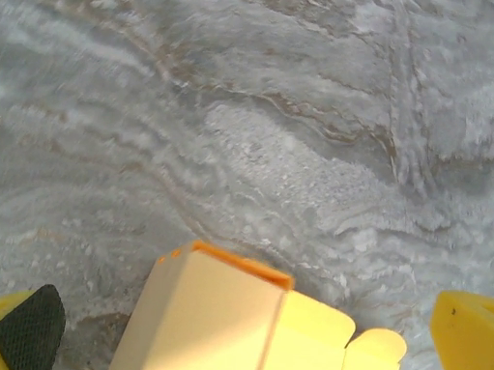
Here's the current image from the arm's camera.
1. remaining end effector advance to the box at (x=213, y=334) in centimetres? Digits only.
2.1
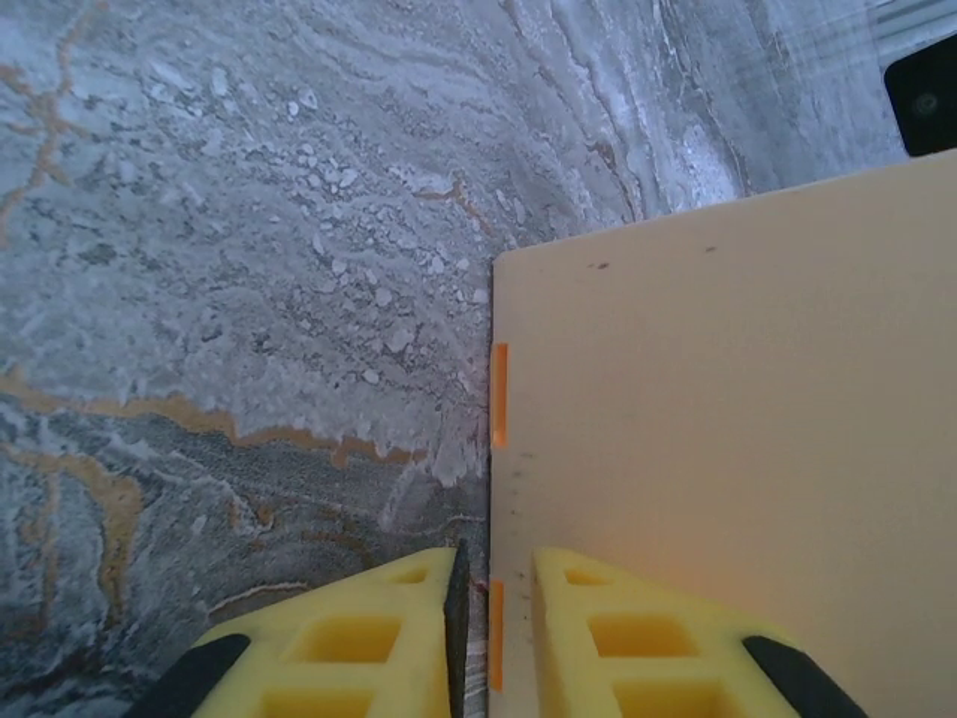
2. remaining end effector advance to the paper box at (x=719, y=418) in centimetres? Digits only.
0.7
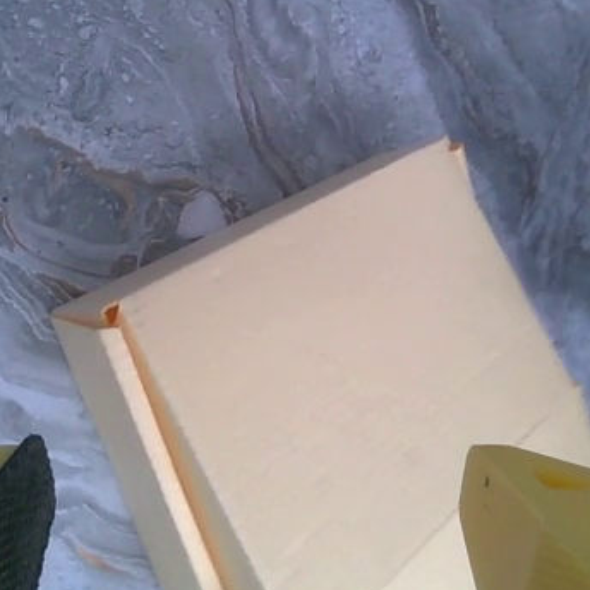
3. remaining end effector advance to the box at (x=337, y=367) in centimetres? Digits only.
9.0
